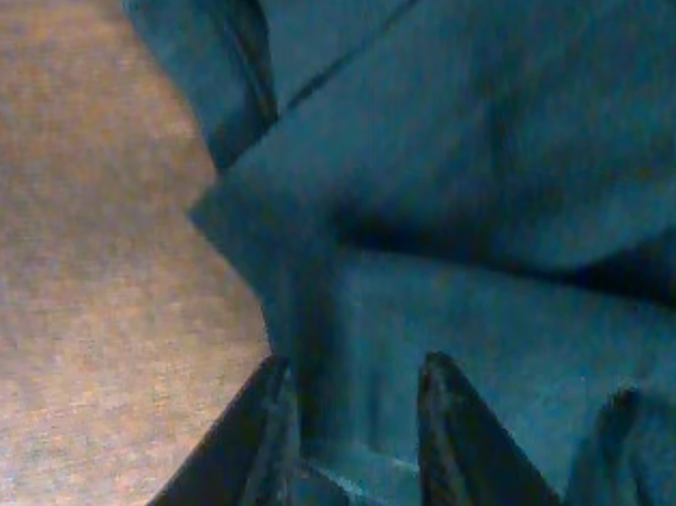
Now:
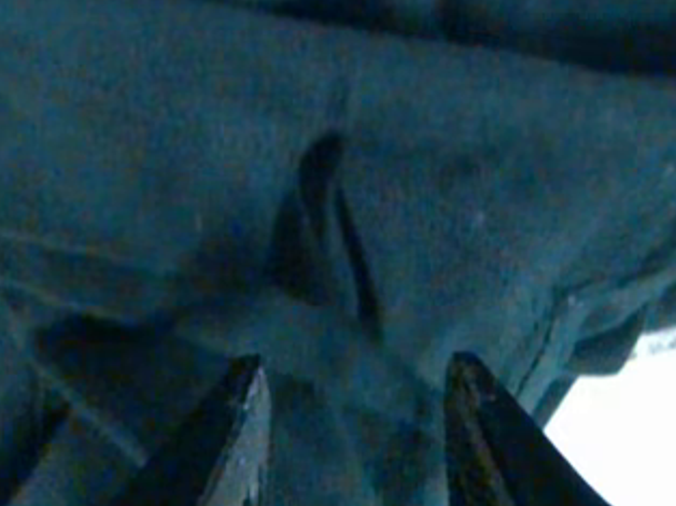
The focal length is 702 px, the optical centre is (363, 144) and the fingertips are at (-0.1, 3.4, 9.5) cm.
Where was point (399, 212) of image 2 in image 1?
out of view
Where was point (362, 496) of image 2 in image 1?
out of view
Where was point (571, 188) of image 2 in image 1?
out of view
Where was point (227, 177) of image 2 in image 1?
[540, 425]
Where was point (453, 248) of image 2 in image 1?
out of view
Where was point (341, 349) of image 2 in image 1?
out of view
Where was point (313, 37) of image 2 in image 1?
[625, 311]
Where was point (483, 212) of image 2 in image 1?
out of view
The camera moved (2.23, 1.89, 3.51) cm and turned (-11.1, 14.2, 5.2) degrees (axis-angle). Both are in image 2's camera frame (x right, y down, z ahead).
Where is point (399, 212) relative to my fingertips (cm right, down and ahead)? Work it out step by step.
Match in image 1: out of view, so can't triangulate
Estimated depth ≈ 12.7 cm
Right of the camera = (x - centre x) · depth / focal length = (399 - 363) · 12.7 / 702 = 0.7 cm
Down from the camera = (y - centre y) · depth / focal length = (212 - 144) · 12.7 / 702 = 1.2 cm
Offset = (right, down, depth) - fingertips = (0.7, 1.2, 12.7) - (-0.1, 3.4, 9.5) = (0.8, -2.2, 3.2) cm
If I closed now, would that point be between the fingertips? no
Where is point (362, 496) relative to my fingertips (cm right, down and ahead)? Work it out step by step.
Match in image 1: out of view, so can't triangulate
Estimated depth ≈ 13.1 cm
Right of the camera = (x - centre x) · depth / focal length = (362 - 363) · 13.1 / 702 = 0.0 cm
Down from the camera = (y - centre y) · depth / focal length = (496 - 144) · 13.1 / 702 = 6.6 cm
Offset = (right, down, depth) - fingertips = (0.0, 6.6, 13.1) - (-0.1, 3.4, 9.5) = (0.1, 3.2, 3.6) cm
If I closed now, would that point be between the fingertips? no
